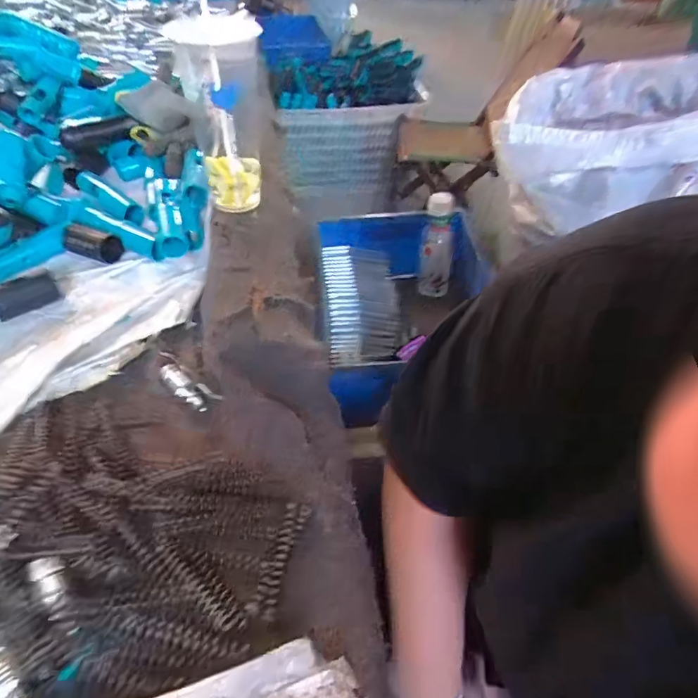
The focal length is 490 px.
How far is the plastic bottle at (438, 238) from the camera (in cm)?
92.7
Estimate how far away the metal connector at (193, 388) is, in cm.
40.7
